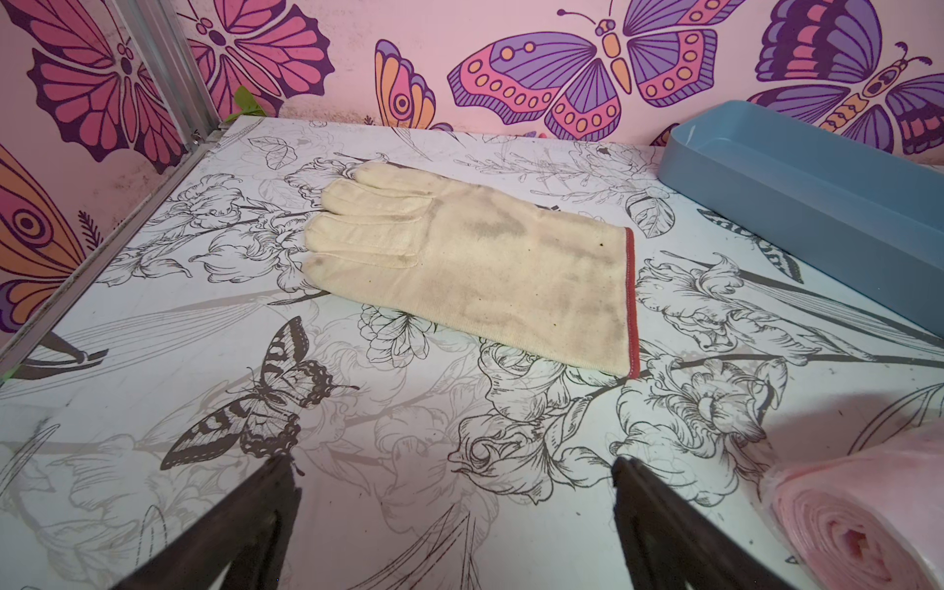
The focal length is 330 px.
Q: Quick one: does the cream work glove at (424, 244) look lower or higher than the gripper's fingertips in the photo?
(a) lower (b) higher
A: b
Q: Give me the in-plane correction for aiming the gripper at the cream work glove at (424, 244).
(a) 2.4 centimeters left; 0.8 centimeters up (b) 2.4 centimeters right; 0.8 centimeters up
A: a
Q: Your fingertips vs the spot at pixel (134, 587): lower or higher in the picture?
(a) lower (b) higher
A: b
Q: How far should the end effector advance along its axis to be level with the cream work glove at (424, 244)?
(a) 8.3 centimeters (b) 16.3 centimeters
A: b
